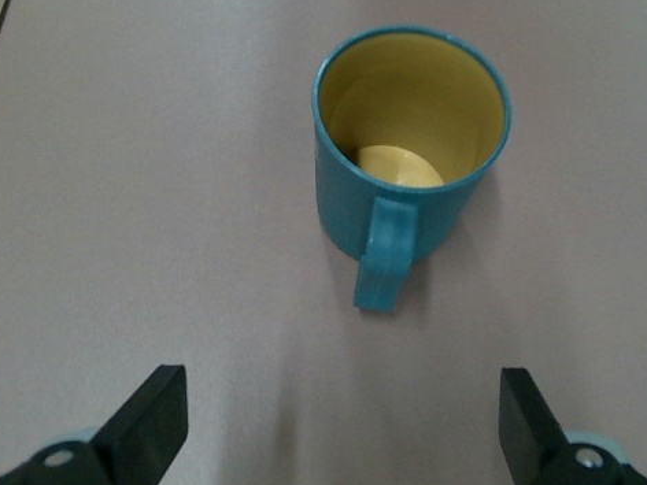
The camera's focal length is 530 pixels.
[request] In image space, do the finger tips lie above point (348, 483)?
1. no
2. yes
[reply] 2. yes
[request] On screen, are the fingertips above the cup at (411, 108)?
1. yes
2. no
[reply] 2. no
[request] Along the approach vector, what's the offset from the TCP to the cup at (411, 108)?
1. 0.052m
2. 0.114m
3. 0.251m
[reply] 2. 0.114m
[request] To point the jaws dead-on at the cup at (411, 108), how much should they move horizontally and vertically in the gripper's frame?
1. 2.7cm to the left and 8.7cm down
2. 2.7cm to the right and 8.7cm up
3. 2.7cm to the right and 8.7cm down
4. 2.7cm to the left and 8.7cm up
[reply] 2. 2.7cm to the right and 8.7cm up
